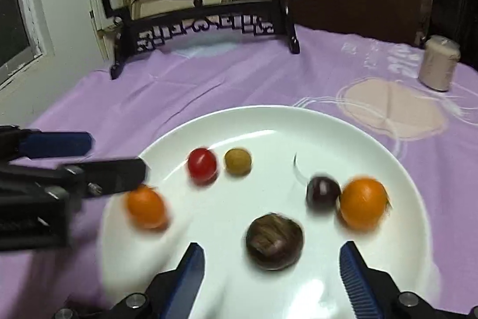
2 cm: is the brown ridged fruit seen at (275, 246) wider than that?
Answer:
Yep.
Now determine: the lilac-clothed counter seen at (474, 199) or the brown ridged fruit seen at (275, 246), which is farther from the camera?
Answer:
The lilac-clothed counter.
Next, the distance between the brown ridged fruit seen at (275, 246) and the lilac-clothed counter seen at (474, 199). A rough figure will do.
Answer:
22 cm.
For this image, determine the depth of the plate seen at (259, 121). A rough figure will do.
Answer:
28 cm.
